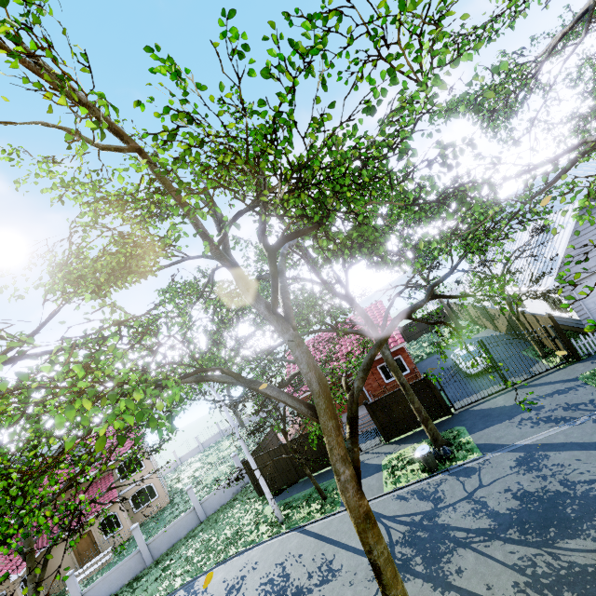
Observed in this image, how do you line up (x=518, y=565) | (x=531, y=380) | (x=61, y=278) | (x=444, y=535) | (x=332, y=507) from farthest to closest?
1. (x=531, y=380)
2. (x=332, y=507)
3. (x=444, y=535)
4. (x=518, y=565)
5. (x=61, y=278)

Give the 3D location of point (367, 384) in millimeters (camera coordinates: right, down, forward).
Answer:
(5358, 6653, 23016)

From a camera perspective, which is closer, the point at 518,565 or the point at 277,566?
the point at 518,565

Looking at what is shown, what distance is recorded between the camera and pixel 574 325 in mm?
17234

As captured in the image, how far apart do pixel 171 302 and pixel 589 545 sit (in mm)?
12959

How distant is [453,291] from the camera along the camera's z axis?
197 ft

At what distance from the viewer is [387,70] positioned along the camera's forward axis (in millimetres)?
3373

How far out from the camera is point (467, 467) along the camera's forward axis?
1224cm

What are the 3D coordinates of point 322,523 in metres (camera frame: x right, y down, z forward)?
(1.14, 10.46, 13.80)

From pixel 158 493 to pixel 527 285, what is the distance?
35.5 metres

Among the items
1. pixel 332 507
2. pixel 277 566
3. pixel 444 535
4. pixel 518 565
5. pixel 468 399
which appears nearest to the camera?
pixel 518 565

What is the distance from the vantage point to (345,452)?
5871 millimetres

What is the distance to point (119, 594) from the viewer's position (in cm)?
1714

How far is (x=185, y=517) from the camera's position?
818 inches

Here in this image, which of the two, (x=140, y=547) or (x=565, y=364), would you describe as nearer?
(x=565, y=364)

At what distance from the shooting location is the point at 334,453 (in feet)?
19.1

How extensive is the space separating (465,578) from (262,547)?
397 inches

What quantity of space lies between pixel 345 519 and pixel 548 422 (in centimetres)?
948

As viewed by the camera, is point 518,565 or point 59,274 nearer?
point 59,274

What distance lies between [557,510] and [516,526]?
122 cm

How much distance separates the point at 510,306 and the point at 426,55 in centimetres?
1794

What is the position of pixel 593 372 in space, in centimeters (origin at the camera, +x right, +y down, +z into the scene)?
(1329, 337, 1339)

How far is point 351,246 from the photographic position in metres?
15.1
